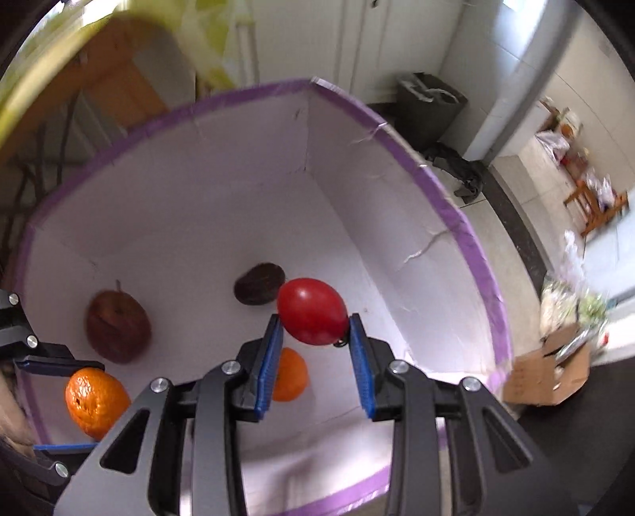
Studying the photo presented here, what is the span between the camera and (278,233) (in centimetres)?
21.5

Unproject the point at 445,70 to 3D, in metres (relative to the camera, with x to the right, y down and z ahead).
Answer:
(0.564, -0.837, 0.707)

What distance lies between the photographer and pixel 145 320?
0.158m

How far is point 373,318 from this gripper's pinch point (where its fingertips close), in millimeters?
75

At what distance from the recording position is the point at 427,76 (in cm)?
74.5

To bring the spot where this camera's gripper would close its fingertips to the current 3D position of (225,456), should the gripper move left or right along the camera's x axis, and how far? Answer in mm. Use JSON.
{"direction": "left", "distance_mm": 20}

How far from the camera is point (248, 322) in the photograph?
18.3cm

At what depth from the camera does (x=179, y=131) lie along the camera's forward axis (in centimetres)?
14.9

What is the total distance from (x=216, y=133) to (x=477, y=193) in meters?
1.006

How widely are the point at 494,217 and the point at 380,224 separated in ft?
3.223

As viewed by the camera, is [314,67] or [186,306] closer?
[186,306]

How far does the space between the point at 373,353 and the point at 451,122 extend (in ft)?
3.491

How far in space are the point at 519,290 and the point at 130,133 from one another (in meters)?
1.147

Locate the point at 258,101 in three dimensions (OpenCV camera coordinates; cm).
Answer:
(-4.5, -12.5, 15.7)

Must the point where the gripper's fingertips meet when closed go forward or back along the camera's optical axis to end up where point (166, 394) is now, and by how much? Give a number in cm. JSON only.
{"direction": "back", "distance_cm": 7.7}

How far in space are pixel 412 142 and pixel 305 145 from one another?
2.849 feet

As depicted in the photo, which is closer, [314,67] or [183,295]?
[183,295]

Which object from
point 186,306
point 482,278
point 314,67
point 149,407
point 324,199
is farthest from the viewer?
point 314,67

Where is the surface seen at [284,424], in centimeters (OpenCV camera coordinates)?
(-2.4, 12.3, 15.4)

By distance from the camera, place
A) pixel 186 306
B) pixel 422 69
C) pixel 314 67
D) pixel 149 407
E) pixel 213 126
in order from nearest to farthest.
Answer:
pixel 149 407
pixel 213 126
pixel 186 306
pixel 314 67
pixel 422 69

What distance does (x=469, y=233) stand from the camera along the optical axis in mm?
108

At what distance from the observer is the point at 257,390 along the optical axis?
0.204 feet

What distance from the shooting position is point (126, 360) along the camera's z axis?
5.48 inches

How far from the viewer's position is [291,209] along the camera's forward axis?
0.226 m

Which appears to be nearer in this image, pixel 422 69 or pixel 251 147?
pixel 251 147

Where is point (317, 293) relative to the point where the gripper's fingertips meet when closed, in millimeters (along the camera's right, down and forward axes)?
(-1, -23, -24)

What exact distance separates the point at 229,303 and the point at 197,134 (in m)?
0.141
